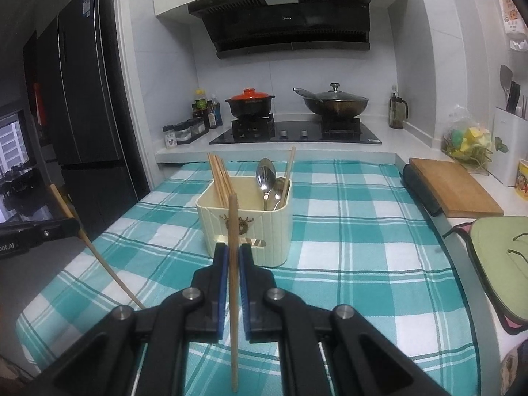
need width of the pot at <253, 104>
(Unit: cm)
20.1
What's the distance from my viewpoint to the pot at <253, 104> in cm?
98.8
